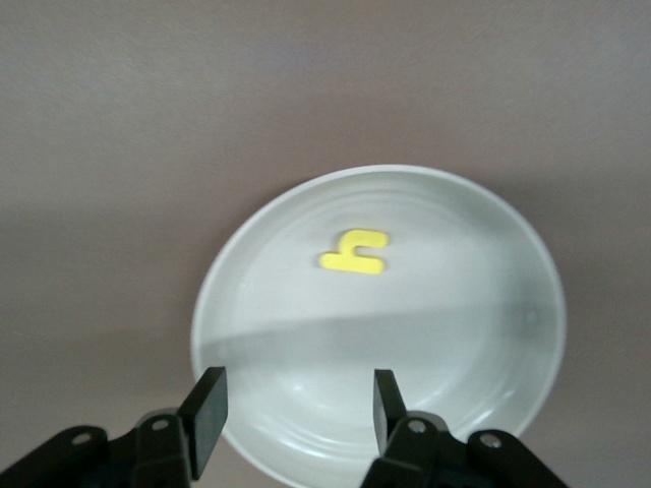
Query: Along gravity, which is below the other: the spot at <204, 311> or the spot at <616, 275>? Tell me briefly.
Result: The one that's lower is the spot at <616, 275>.
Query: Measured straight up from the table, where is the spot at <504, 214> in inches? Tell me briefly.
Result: Measured up from the table, the spot at <504, 214> is at 0.8 inches.
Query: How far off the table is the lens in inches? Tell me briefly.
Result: The camera is 8.4 inches above the table.
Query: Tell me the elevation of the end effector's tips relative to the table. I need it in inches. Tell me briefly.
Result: To bring its tips level with the table, the hand must descend 2.7 inches.
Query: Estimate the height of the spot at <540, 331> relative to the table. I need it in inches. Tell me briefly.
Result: Measured up from the table, the spot at <540, 331> is at 0.7 inches.
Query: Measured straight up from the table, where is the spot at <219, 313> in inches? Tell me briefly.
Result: Relative to the table, the height of the spot at <219, 313> is 0.8 inches.
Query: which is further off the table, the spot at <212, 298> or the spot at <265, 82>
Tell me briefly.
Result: Of the spot at <212, 298> and the spot at <265, 82>, the spot at <212, 298> is higher.
